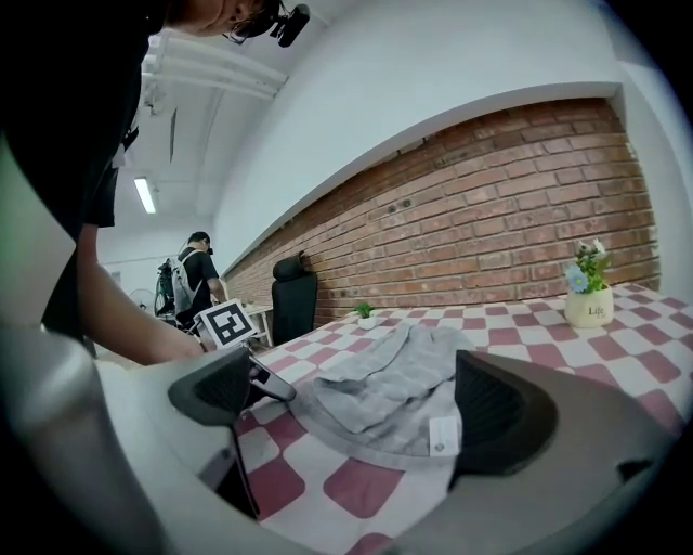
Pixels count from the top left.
From the camera's viewpoint, the closer of the spot at pixel [498, 280] and the spot at pixel [434, 288] is the spot at pixel [498, 280].
Looking through the camera, the spot at pixel [286, 150] is about thirty-seven inches away.
The estimated depth of the spot at pixel [442, 366] from the camera is ten inches.
In camera coordinates, the spot at pixel [201, 222] has a depth of one hundred twenty inches.
The spot at pixel [289, 270] is at a depth of forty-two inches.
